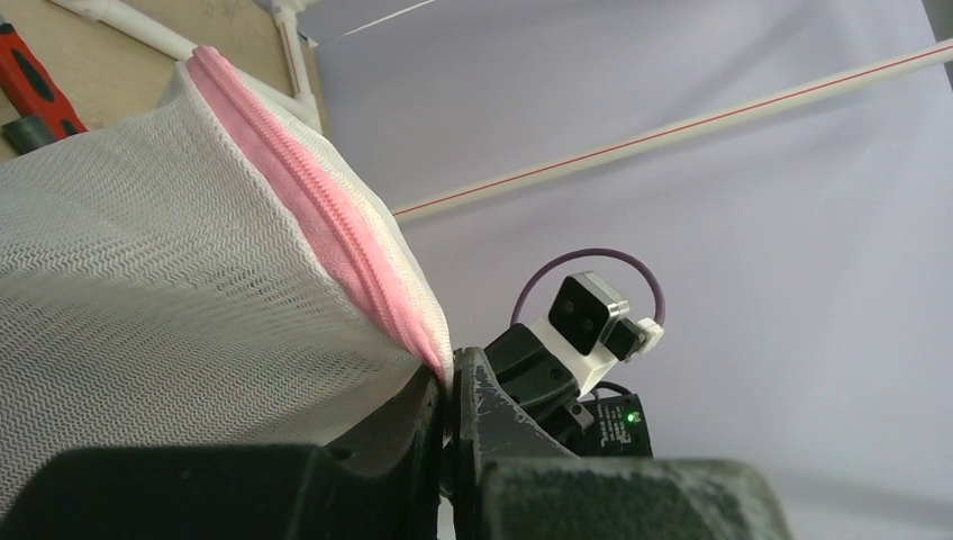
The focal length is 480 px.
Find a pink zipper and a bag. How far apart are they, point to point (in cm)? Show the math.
Pink zipper: pixel (348, 252), depth ≈ 11.6 cm
Bag: pixel (223, 315), depth ≈ 12.1 cm
Offset in the image plane ≈ 3.7 cm
Depth offset = 12.1 - 11.6 = 0.5 cm
Straight-line distance = √(offset in the image plane² + depth offset²) = √(3.7² + 0.5²) = 3.7 cm
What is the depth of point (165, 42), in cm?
50.0
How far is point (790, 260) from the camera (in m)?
0.703
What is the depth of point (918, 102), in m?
0.671
